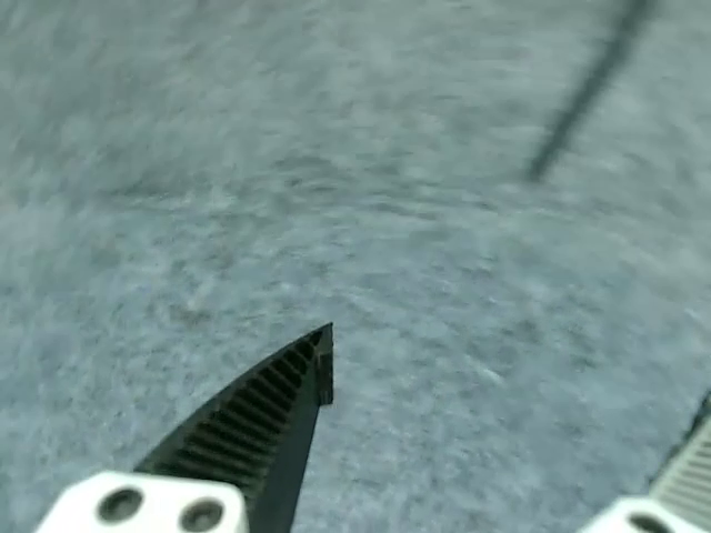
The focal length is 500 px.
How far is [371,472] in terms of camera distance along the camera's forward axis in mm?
160

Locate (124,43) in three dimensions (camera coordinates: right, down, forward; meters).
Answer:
(-0.089, -0.086, 0.194)

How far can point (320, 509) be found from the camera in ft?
0.53

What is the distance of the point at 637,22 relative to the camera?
0.17 meters

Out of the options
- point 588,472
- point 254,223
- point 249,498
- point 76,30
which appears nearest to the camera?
point 249,498

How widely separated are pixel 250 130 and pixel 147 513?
14.0 cm

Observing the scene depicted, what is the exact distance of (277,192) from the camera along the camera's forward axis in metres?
0.18

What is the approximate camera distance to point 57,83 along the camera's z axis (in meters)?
0.20

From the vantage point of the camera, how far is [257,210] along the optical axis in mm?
177

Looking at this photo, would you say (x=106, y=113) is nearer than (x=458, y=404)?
No

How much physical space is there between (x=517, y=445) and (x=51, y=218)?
0.18m

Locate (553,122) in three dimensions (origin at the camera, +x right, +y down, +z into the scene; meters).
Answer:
(0.066, -0.048, 0.168)

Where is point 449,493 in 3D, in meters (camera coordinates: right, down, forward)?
(0.029, 0.071, 0.157)

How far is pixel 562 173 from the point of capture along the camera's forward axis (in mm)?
165

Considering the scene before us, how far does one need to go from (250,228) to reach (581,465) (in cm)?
13.1

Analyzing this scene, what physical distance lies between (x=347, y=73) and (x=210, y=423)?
0.13 m

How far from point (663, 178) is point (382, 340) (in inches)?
4.08

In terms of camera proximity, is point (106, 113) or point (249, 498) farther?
point (106, 113)

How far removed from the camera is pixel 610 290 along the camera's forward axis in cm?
15.8

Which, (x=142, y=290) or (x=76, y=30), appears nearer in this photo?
(x=142, y=290)

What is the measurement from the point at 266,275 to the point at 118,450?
77 mm

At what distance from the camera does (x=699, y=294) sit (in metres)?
0.15

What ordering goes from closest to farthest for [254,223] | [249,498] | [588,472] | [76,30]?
1. [249,498]
2. [588,472]
3. [254,223]
4. [76,30]
